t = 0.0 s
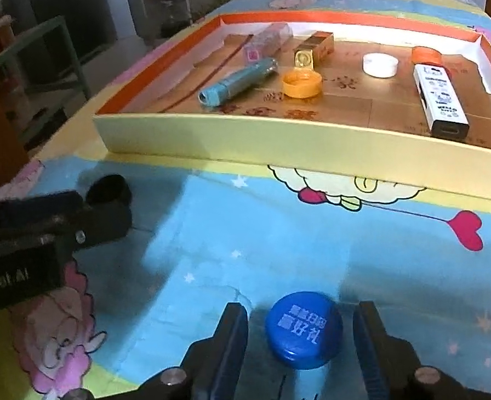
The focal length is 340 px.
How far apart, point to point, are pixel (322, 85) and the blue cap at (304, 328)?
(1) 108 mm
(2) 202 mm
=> 2
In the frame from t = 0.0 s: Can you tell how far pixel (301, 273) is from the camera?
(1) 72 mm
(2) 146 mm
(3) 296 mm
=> 2
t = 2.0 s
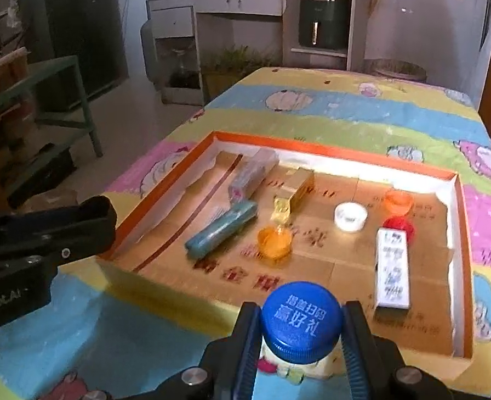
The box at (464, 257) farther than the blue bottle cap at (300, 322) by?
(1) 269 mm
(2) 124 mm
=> 2
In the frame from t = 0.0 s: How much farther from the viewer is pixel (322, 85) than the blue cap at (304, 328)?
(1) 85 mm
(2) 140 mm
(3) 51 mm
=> 2
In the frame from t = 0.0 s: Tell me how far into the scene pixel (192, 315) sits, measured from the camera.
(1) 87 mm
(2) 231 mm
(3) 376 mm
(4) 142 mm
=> 4
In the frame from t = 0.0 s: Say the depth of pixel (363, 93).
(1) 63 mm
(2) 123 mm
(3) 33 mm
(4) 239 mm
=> 4
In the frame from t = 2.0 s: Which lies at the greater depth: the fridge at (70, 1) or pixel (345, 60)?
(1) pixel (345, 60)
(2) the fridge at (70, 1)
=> 2
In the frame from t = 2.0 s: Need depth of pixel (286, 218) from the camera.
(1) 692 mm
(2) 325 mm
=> 2
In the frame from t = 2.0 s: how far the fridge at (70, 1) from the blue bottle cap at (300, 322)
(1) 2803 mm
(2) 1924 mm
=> 1
